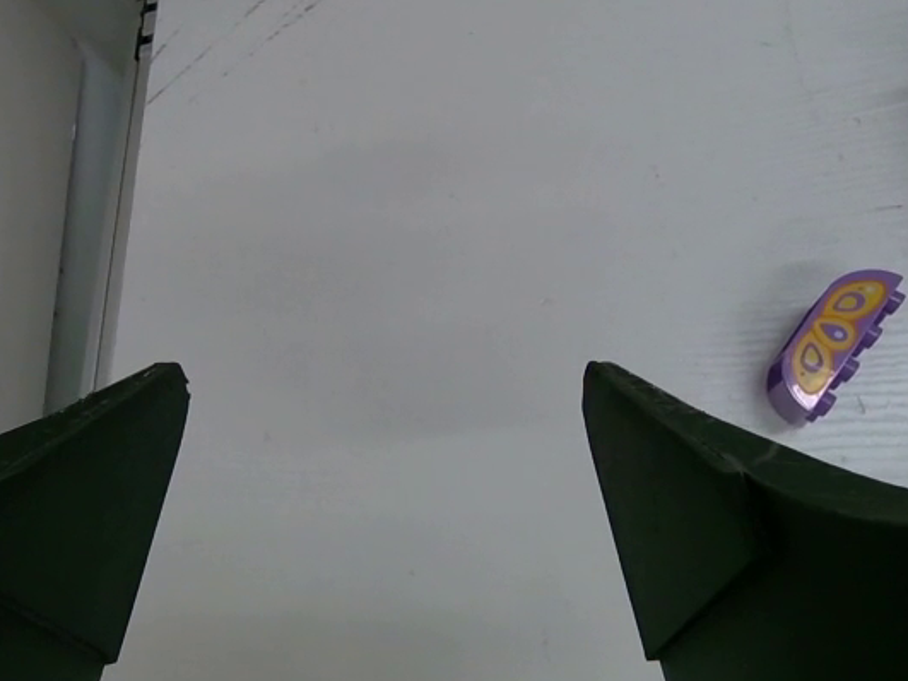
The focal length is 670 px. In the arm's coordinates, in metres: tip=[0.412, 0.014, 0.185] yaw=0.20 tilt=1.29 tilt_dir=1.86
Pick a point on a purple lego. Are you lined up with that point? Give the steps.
Purple lego: at (816, 361)
Where the gripper would land if lowered straight down: (506, 476)
Offset right in the picture ~ 0.125 m
Offset up in the picture ~ 0.031 m
Picture right, in the arm's axes = (cos(yaw), sin(yaw)) = (cos(0.20), sin(0.20)) = (0.980, 0.199)
Picture up, in the arm's axes = (-sin(yaw), cos(yaw)) = (-0.199, 0.980)
Move = offset right * picture right + offset up * picture up = 0.125 * (0.980, 0.199) + 0.031 * (-0.199, 0.980) = (0.116, 0.055) m
New position = tip + move = (0.412, 0.014) + (0.116, 0.055) = (0.528, 0.069) m
Length of the move = sqrt(0.116**2 + 0.055**2) = 0.128 m
Lined up (within 0.02 m)? 0.128 >= 0.02, so no
